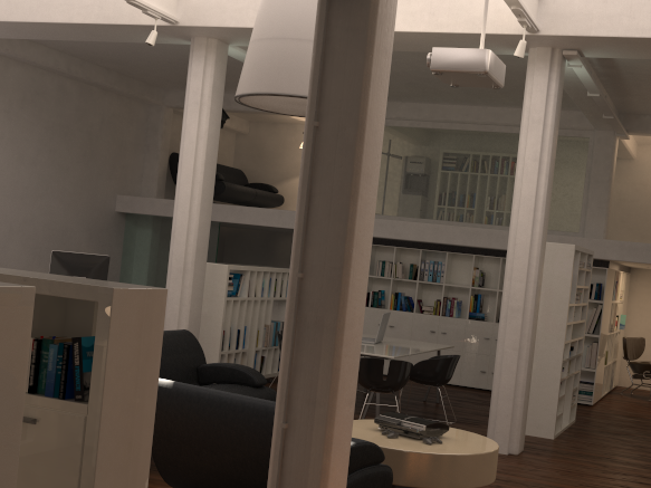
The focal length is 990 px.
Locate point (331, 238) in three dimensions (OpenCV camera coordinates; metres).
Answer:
(0.04, -0.03, 6.16)

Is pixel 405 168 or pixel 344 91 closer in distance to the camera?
pixel 344 91

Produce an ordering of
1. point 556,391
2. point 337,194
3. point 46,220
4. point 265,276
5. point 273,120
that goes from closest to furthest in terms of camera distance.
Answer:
point 337,194 → point 556,391 → point 265,276 → point 46,220 → point 273,120

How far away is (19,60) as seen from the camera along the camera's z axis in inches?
698

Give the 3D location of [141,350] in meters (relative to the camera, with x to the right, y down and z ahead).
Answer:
(-1.04, 0.60, 5.64)

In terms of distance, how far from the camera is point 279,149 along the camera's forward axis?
24.8 meters

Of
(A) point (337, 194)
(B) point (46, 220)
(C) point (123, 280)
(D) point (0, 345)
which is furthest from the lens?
(C) point (123, 280)

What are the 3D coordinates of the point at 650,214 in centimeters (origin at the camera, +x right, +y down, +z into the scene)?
(711, -64, 2134)

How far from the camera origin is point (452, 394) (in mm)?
17140

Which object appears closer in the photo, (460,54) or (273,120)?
(460,54)

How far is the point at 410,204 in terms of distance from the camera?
767 inches

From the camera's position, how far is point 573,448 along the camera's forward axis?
1285 centimetres

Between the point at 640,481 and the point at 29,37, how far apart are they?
427 inches

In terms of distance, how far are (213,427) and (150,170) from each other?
49.3 ft

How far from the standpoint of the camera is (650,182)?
21369mm

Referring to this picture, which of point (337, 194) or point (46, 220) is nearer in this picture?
point (337, 194)

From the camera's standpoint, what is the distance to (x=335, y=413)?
20.1 feet

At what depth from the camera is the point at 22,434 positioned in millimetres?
5509

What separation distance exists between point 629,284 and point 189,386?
15.9 m

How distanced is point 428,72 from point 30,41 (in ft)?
22.7

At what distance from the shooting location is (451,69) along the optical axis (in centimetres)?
909

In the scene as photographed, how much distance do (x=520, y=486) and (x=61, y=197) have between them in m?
11.9

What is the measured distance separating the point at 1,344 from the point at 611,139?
594 inches
